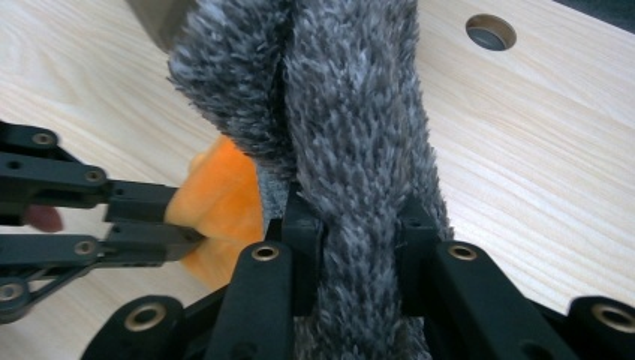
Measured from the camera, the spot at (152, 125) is 10.0 in away.
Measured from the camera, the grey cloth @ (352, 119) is 2.8 in away.
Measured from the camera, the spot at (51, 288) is 4.2 in away.
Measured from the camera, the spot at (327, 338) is 3.0 in away.
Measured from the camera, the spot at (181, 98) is 10.4 in away.
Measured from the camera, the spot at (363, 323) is 2.9 in away.
